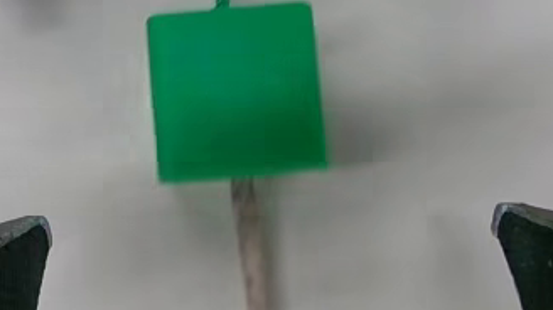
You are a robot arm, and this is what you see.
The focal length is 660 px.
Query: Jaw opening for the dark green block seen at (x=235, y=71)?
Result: 2.7 centimetres
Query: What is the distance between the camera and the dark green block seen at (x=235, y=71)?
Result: 10.7 centimetres
